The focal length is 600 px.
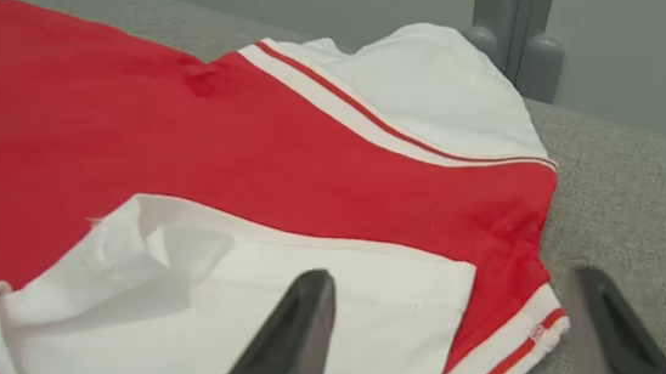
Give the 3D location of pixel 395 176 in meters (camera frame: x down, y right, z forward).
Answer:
(-0.004, 0.024, 0.223)

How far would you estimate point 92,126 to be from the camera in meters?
0.248

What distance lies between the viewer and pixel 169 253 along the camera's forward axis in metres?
0.184

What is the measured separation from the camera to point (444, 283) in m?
0.183

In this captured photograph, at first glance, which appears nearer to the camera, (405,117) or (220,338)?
(220,338)

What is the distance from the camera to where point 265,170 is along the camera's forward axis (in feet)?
0.746

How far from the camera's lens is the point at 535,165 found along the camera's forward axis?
0.219m

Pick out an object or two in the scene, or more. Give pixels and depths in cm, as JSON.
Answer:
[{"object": "white sleeve", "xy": [163, 351], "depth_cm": 17.6}]

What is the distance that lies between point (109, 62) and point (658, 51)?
1.340 ft

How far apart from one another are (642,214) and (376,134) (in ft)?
0.363

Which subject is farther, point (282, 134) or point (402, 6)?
point (402, 6)

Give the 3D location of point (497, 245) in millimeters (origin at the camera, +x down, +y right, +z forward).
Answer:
(19, 55, 192)

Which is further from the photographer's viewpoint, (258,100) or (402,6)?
(402,6)

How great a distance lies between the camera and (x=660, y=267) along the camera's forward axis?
0.201 meters

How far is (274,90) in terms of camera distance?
0.843ft

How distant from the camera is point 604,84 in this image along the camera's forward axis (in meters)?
0.508

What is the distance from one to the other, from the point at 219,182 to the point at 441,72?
0.370 ft

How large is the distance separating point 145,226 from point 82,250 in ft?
0.058
